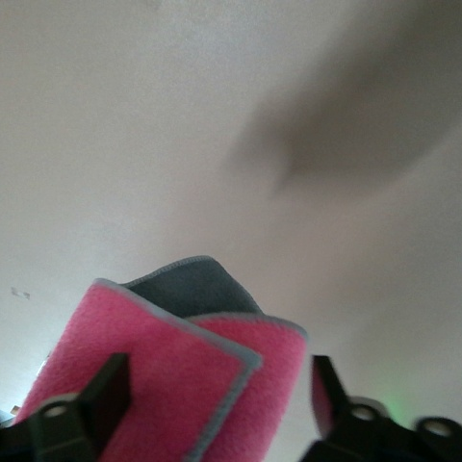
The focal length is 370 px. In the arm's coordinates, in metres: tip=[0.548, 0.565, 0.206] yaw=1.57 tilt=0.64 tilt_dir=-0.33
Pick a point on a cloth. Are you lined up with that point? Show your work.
Cloth: at (178, 371)
Where the gripper would land, going straight down: (223, 368)
Gap right in the image ≈ -0.015 m
Gap up in the image ≈ 0.012 m
Image right, in the arm's axes = (cos(yaw), sin(yaw)) = (cos(1.57), sin(1.57)) = (0.001, 1.000)
Image up, in the arm's axes = (-sin(yaw), cos(yaw)) = (-1.000, 0.001)
Move = gap right * image right + gap up * image up = -0.015 * (0.001, 1.000) + 0.012 * (-1.000, 0.001) = (-0.012, -0.015) m
New position = tip + move = (0.548, 0.565) + (-0.012, -0.015) = (0.536, 0.550) m
Length of the move = sqrt((-0.012)^2 + (-0.015)^2) = 0.019 m
Lined up (within 0.02 m)? 0.019 < 0.02, so yes
